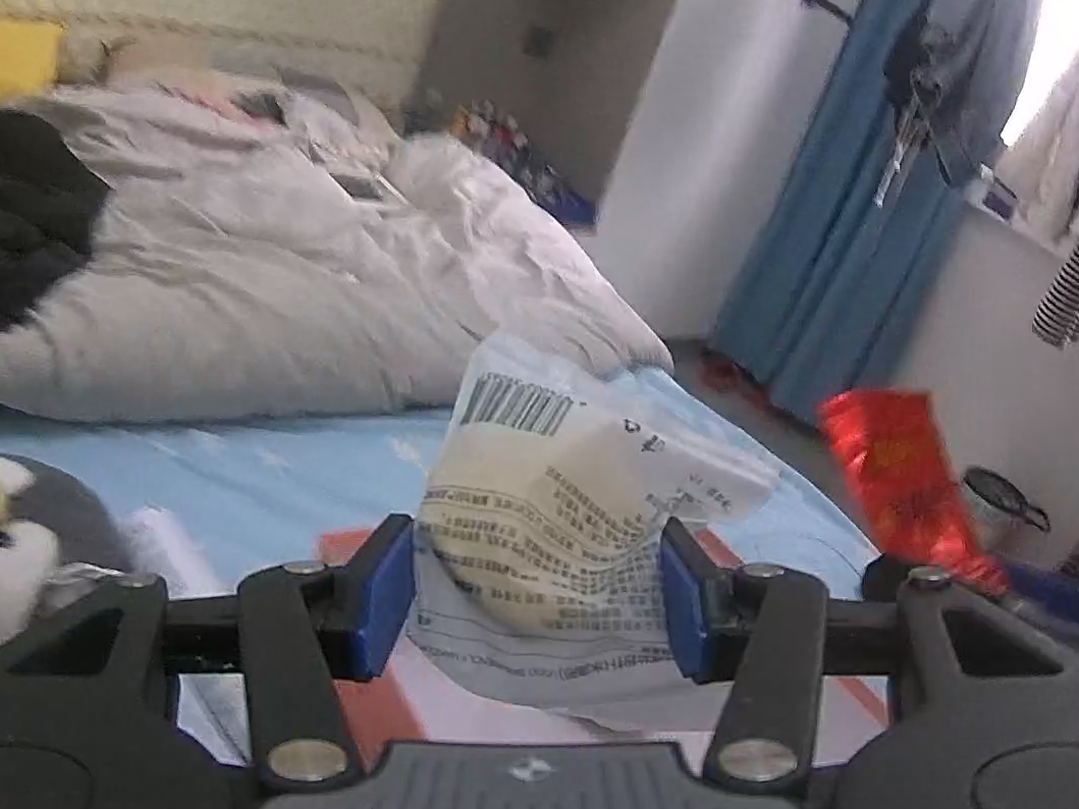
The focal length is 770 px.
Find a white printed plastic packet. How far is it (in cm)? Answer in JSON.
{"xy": [555, 487], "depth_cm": 15.4}
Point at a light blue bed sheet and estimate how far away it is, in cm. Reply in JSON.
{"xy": [256, 491], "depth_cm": 63.6}
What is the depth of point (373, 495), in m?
0.689
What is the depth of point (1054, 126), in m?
1.302
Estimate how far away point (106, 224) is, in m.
0.811
